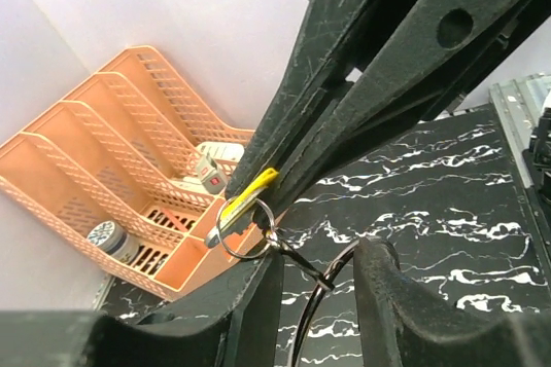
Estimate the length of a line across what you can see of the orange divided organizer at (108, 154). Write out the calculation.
Real span: about 34.2 cm
Edges: (79, 250), (204, 102)
Span in the image = sqrt((204 - 79)^2 + (250 - 102)^2) = 194 px
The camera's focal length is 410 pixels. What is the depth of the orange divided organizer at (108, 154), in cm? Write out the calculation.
Distance = focal length * real span / span in the image = 410 * 34.2 / 194 = 72.3 cm
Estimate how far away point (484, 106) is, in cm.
72.8
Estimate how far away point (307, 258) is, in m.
0.620
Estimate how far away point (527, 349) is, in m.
0.032
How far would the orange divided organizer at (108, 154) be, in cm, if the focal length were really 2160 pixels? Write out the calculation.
Distance = focal length * real span / span in the image = 2160 * 34.2 / 194 = 380.8 cm
